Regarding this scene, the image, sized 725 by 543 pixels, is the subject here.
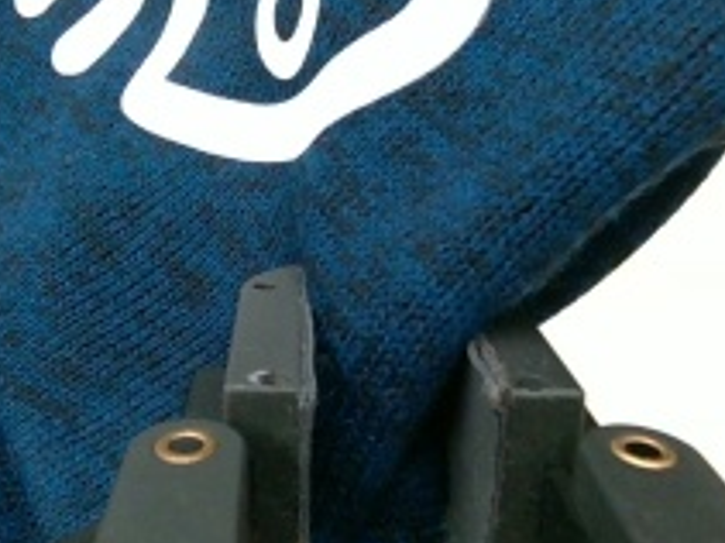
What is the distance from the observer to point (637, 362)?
289 mm

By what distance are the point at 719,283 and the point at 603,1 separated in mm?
252

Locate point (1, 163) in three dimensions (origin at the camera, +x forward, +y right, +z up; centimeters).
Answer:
(13.8, -7.0, 2.1)

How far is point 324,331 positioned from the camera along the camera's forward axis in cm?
8.9

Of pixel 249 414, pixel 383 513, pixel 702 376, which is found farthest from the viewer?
pixel 702 376

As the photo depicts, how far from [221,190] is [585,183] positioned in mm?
52

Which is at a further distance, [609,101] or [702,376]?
[702,376]

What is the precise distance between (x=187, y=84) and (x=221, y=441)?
7.6cm

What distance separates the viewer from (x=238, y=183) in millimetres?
106

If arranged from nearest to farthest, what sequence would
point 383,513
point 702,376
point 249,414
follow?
1. point 249,414
2. point 383,513
3. point 702,376

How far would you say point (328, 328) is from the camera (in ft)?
0.292

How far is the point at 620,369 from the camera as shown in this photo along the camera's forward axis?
289 mm

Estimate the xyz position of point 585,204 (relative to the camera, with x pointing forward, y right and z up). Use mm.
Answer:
(79, 23, 7)

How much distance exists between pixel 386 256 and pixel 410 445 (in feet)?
0.075

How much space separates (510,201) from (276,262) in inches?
1.34

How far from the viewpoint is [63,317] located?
0.360 ft

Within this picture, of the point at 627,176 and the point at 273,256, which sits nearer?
the point at 627,176

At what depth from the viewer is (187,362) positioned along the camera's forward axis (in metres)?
0.103

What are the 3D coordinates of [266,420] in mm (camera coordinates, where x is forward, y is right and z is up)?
(69, -9, -14)

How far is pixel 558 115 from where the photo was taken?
80mm

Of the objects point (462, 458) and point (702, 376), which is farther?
point (702, 376)

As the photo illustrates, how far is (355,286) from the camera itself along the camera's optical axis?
8.7cm
